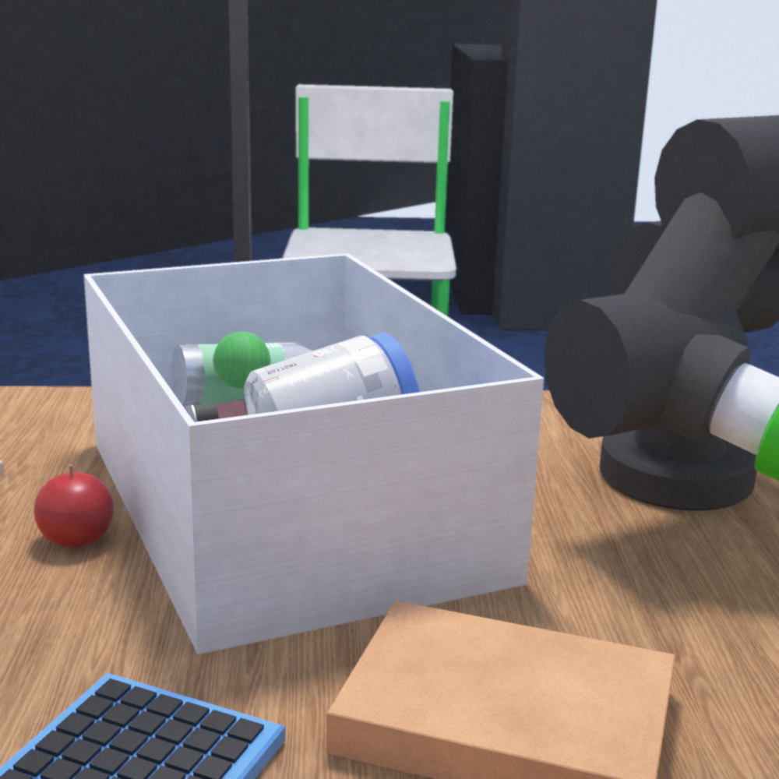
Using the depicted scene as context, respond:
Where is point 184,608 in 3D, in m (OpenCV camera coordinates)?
(-0.145, 0.155, 0.809)

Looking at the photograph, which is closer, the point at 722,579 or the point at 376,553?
the point at 376,553

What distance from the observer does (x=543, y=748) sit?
65.5 cm

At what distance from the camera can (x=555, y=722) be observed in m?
0.678

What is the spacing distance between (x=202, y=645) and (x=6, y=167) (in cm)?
375.7

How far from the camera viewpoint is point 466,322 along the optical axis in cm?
396.7

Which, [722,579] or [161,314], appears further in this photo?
[161,314]

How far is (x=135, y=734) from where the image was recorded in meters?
0.678

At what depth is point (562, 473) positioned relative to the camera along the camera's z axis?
1.078 metres

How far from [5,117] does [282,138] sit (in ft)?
4.276

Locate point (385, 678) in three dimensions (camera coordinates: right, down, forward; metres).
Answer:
(-0.002, 0.180, 0.714)

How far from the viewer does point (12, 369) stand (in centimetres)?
340.2

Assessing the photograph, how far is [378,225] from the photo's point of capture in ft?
17.492

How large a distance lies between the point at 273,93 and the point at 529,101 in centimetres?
166.6

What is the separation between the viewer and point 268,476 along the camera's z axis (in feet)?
2.493

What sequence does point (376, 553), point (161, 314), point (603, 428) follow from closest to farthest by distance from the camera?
point (376, 553), point (603, 428), point (161, 314)

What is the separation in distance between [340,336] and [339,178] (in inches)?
168.69
